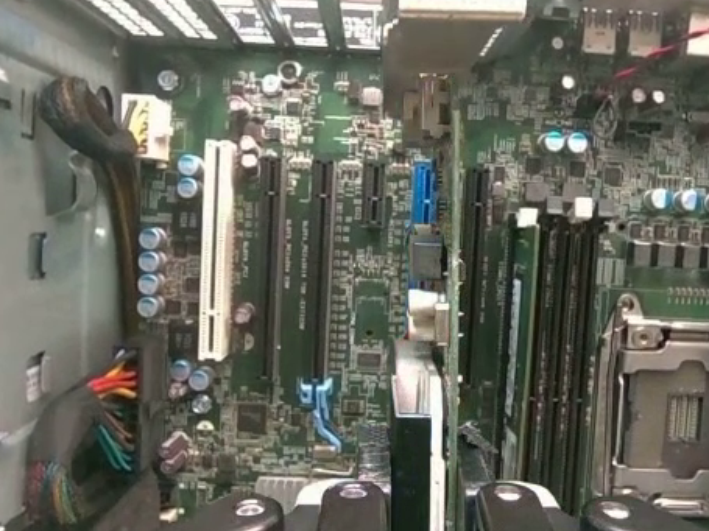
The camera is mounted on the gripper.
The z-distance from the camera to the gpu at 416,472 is 12.0 cm.
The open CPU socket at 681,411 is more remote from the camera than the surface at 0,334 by 7.1 cm.
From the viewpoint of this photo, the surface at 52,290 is 20.6 cm away.
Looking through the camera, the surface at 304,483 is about 25.5 cm away.
